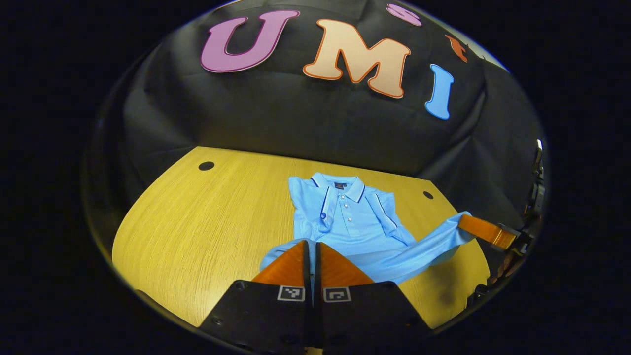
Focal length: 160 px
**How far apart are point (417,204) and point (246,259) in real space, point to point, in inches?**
Roughly 19.7 inches.

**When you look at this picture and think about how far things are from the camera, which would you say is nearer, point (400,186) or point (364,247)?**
Point (364,247).

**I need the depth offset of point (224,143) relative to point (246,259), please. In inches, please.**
Roughly 10.1 inches.

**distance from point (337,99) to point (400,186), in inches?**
Roughly 15.5 inches.

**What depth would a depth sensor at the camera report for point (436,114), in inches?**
Roughly 16.4 inches.

